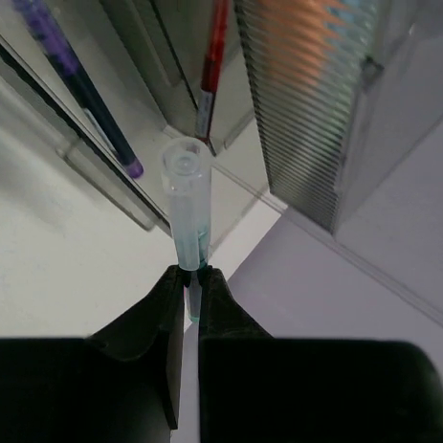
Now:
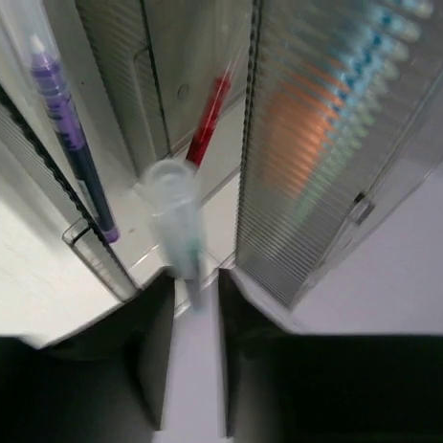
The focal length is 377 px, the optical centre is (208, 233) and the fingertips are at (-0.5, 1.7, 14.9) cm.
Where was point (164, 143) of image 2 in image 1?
[175, 69]
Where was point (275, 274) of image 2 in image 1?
[308, 190]
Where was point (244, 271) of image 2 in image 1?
[279, 198]
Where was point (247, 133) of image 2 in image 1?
[244, 33]
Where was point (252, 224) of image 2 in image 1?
[274, 134]
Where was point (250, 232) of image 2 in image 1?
[275, 146]
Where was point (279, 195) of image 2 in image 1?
[291, 92]
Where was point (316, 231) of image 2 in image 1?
[333, 121]
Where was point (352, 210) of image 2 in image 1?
[362, 77]
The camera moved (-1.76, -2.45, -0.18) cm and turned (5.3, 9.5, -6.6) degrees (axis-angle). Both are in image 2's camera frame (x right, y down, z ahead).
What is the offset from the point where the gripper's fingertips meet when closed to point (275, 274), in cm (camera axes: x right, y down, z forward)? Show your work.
Same point in image 1: (308, 190)
Lens distortion: small
Corrected for the turn = (308, 190) rotated by (-5.3, -9.5, 6.6) degrees = (245, 234)
Shift in y = 234 - 274 = -40 px
Pixels from centre = 234 - 233 = 1 px
Depth = (focal length · move down - pixels from centre · move ahead) / shift = (377 · (-2.45) - 1 · (-0.18)) / (-40) = (-923.65 - (-0.18)) / (-40) = -923.47 / (-40) = 23.1 cm
Right of the camera = (x - centre x) · depth / focal length = (275 - 208) · 23.1 / 377 = 4.1 cm
Down from the camera = (y - centre y) · depth / focal length = (274 - 233) · 23.1 / 377 = 2.5 cm
From the fingertips = (right, down, depth) - fingertips = (4.1, 2.5, 23.1) - (-0.5, 1.7, 14.9) = (4.6, 0.8, 8.2) cm
Between the fingers? no
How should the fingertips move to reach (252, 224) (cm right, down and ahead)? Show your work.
Same point in image 1: (274, 134)
Lens distortion: small
Corrected for the turn = (274, 134) rotated by (-5.3, -9.5, 6.6) degrees = (219, 176)
Shift in y = 176 - 224 = -48 px
Pixels from centre = 176 - 233 = -57 px
Depth = (focal length · move down - pixels from centre · move ahead) / shift = (377 · (-2.45) - (-57) · (-0.18)) / (-48) = (-923.65 - 10.26) / (-48) = -933.91 / (-48) = 19.5 cm
Right of the camera = (x - centre x) · depth / focal length = (252 - 208) · 19.5 / 377 = 2.3 cm
Down from the camera = (y - centre y) · depth / focal length = (224 - 233) · 19.5 / 377 = -0.5 cm
From the fingertips = (right, down, depth) - fingertips = (2.3, -0.5, 19.5) - (-0.5, 1.7, 14.9) = (2.8, -2.2, 4.6) cm
Between the fingers? no
